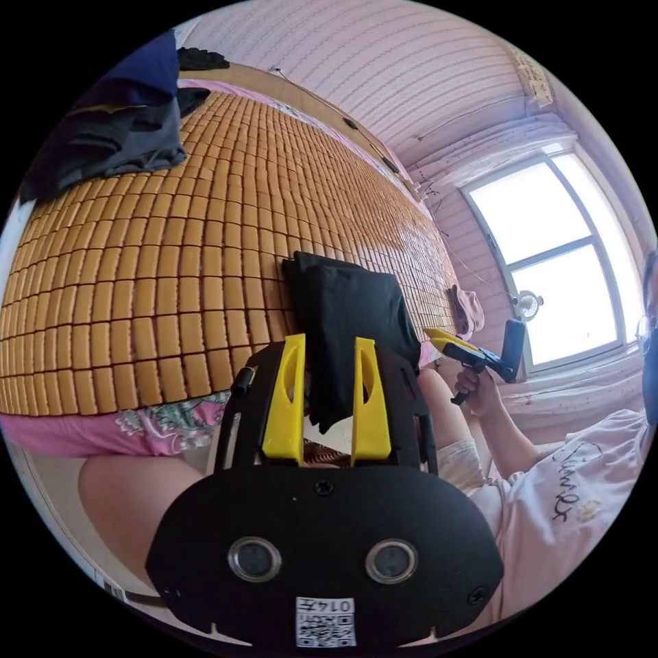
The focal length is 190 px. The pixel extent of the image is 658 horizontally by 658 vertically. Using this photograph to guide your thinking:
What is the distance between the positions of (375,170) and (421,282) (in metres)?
0.637

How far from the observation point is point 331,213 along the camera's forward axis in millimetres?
372

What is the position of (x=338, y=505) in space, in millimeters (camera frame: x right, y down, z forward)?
(2, 47, 41)

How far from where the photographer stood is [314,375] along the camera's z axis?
0.239m

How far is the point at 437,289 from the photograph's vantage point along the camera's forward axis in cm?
75.1

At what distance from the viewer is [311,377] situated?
24.0 centimetres

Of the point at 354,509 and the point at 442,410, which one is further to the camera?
the point at 442,410

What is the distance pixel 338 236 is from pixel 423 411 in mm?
370

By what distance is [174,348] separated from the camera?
149mm

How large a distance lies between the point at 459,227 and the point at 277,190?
208.7cm

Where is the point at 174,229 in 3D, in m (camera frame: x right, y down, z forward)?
(-0.185, -0.126, 0.161)

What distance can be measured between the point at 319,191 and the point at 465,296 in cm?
94.9

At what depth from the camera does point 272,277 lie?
0.791ft

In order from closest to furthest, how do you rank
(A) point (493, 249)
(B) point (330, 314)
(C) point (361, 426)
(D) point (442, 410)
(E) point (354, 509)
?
(E) point (354, 509)
(C) point (361, 426)
(B) point (330, 314)
(D) point (442, 410)
(A) point (493, 249)

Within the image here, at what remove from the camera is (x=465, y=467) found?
29.1cm

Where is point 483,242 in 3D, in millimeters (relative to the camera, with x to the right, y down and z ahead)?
(1507, -923, 1411)

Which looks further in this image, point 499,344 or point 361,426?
point 499,344

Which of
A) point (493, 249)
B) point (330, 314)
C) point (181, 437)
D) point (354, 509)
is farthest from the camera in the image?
point (493, 249)

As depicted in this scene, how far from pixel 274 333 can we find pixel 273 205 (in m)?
0.215

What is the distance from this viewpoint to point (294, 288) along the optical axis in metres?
0.247

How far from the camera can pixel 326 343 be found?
0.772 feet

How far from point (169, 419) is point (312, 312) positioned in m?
0.204

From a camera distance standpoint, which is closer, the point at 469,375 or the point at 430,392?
the point at 469,375
